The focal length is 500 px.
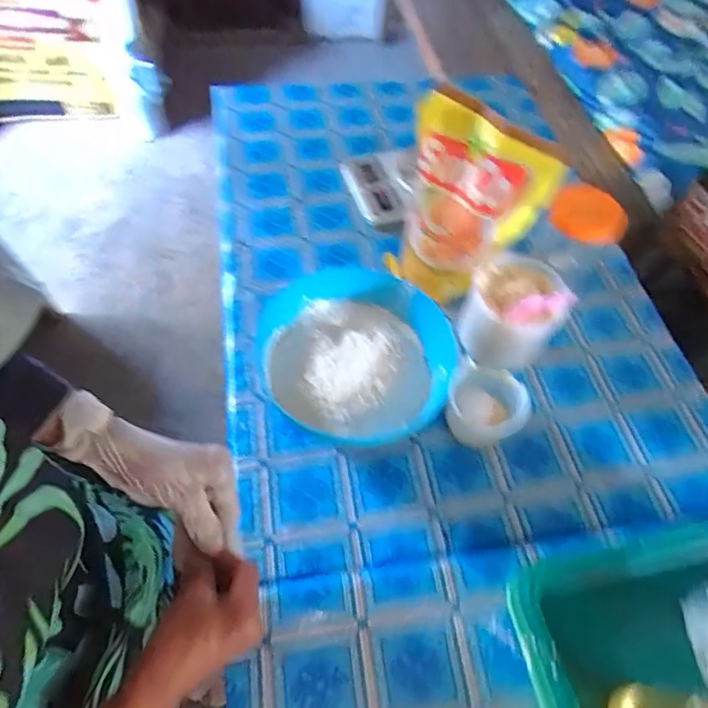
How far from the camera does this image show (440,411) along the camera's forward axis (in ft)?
2.091

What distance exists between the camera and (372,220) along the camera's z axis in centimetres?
86.1

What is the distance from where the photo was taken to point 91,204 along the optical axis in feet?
6.401

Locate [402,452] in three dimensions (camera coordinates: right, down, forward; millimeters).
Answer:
(64, 128, 651)

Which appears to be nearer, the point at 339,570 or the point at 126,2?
the point at 339,570

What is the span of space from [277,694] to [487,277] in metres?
0.546

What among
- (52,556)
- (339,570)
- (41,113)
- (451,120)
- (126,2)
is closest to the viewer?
(52,556)

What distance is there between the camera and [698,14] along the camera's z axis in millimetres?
1594

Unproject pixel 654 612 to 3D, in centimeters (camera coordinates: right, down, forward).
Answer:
(29.4, 25.2, 48.7)

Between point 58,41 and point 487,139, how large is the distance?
6.527 feet

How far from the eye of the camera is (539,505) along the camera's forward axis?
631 mm

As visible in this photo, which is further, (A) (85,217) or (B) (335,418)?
(A) (85,217)

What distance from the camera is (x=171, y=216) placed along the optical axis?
6.390 ft

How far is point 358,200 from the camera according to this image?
91.2cm

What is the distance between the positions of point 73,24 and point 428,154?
6.001 feet

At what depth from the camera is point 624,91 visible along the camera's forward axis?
1.556 m

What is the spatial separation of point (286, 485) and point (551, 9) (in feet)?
7.785

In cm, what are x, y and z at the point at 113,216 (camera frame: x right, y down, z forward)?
(-93.6, -53.5, 194.2)

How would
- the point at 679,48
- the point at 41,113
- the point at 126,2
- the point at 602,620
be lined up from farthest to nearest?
the point at 41,113, the point at 126,2, the point at 679,48, the point at 602,620

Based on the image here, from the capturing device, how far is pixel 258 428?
0.664 m

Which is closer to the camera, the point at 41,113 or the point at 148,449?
the point at 148,449

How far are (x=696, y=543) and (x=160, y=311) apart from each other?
152.2 cm

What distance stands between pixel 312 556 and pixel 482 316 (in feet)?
1.272
